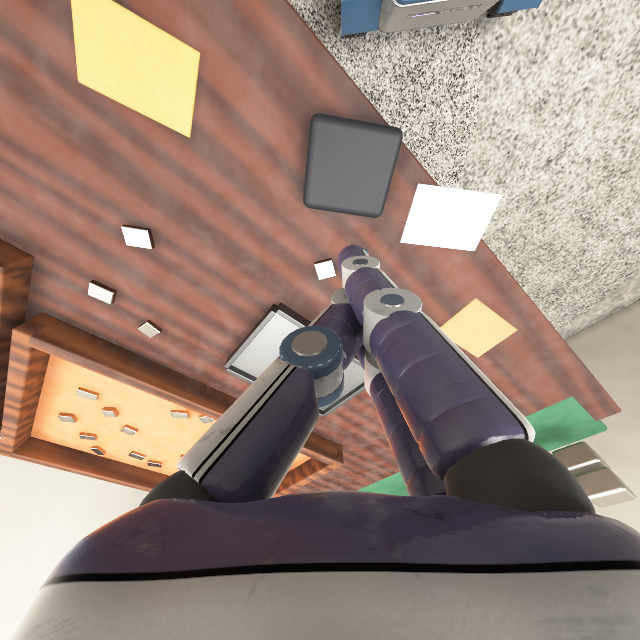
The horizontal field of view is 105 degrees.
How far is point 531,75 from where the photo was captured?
823 mm

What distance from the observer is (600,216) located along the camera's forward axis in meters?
1.08

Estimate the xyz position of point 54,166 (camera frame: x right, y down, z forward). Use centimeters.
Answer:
(-34.8, -20.1, 31.7)

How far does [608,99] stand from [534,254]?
566 millimetres

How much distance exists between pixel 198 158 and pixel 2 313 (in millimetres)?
424

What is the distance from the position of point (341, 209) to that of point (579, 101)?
1218mm

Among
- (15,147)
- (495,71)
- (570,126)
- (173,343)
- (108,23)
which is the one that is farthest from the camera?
(570,126)

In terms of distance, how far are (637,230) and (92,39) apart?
6.276 ft

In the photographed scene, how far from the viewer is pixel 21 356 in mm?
442

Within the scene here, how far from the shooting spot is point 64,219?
1.167 feet

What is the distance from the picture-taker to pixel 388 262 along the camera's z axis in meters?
0.39

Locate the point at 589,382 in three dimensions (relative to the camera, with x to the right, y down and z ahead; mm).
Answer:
(624, 145, 562)

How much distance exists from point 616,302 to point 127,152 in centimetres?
215.8

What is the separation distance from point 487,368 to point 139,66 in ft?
2.41

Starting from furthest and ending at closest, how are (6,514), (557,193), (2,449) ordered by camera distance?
1. (6,514)
2. (557,193)
3. (2,449)

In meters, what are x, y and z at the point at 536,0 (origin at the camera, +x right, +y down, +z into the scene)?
(0.560, -0.826, 0.627)

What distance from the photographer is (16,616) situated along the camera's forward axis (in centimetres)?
100.4

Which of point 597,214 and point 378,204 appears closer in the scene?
point 378,204

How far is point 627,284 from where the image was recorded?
128.0 centimetres

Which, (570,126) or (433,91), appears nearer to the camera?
(433,91)

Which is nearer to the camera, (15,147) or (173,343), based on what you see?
(15,147)

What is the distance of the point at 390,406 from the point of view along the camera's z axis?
0.243ft

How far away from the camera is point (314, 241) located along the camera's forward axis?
14.71 inches
